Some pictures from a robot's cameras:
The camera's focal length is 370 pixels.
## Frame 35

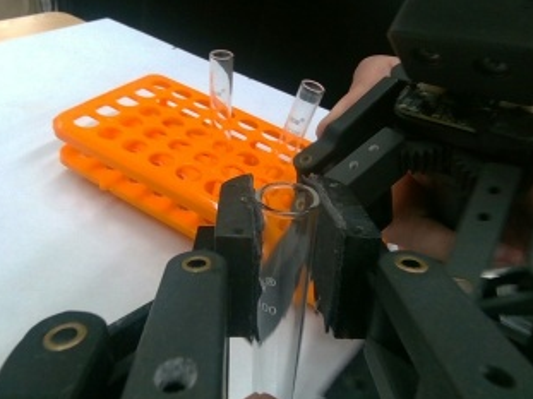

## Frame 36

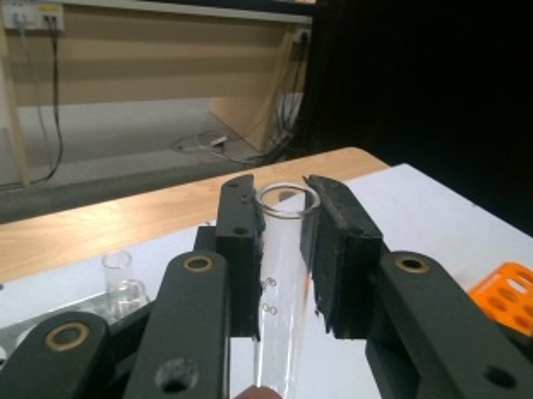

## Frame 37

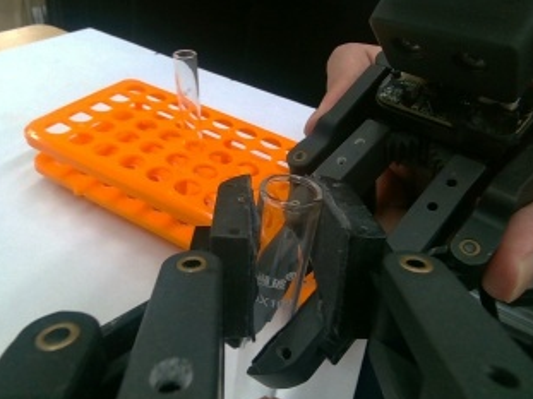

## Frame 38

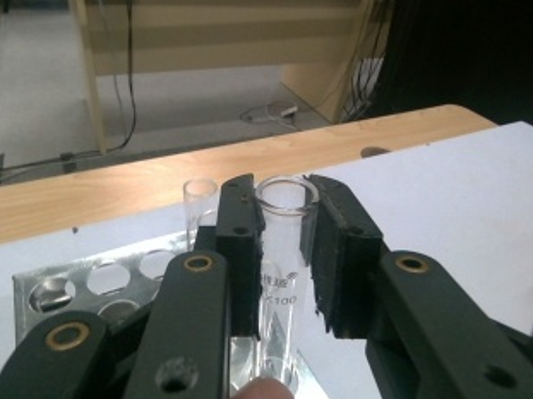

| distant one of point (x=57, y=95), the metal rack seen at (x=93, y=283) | point (x=57, y=95) |
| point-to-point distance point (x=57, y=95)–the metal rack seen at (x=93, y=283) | 2.102m |
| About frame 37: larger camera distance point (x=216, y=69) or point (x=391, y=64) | point (x=216, y=69) |
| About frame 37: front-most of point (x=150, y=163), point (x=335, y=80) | point (x=335, y=80) |
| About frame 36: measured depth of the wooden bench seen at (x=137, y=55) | 1.418m |
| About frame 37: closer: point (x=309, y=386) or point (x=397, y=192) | point (x=397, y=192) |
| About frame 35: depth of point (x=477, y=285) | 0.088m |
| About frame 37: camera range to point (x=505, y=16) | 0.100m |
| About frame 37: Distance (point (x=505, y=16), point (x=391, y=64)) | 0.043m |
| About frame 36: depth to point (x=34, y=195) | 1.391m |
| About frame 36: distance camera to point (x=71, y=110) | 2.043m |
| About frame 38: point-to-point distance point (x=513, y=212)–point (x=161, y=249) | 0.350m |
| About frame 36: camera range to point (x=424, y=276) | 0.072m |
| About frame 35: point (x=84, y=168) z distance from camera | 0.264m |
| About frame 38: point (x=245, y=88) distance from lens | 2.222m |
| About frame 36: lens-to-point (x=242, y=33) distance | 1.628m |
